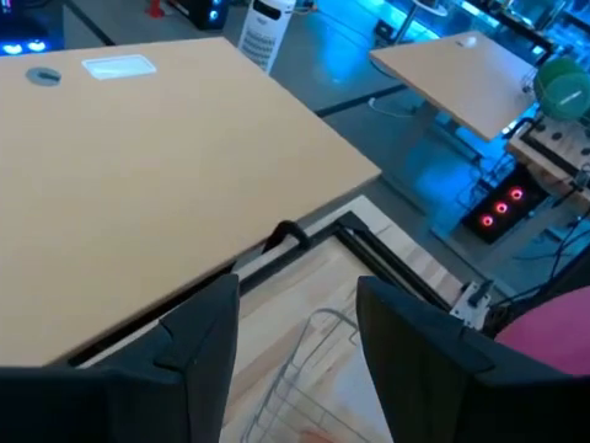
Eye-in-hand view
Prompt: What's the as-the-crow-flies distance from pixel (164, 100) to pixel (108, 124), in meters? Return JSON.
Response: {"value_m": 0.185}

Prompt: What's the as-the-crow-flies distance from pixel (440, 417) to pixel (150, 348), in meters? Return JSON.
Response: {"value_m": 0.049}

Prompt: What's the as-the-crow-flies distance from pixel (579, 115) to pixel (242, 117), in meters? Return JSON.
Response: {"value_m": 1.827}

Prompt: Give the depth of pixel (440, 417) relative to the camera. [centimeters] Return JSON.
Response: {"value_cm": 6.8}

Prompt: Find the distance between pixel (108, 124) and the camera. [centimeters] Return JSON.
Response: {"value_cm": 85.6}

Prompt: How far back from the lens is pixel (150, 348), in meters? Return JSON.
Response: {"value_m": 0.063}

